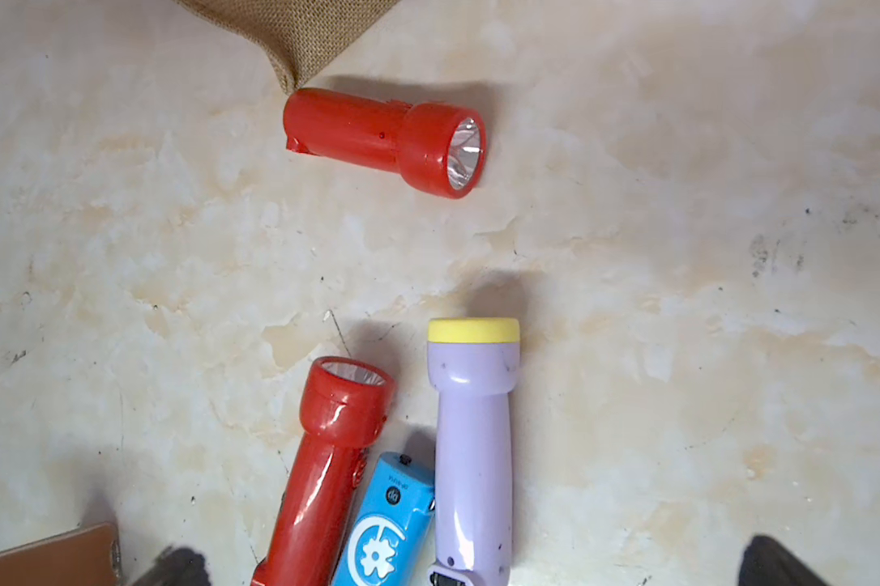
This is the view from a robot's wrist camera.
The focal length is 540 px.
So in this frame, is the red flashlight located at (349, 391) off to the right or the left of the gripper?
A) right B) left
B)
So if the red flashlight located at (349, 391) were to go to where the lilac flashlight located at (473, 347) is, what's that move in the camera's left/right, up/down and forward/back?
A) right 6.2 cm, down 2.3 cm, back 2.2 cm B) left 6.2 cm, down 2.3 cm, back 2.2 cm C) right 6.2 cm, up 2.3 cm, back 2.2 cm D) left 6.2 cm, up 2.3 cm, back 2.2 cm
C)
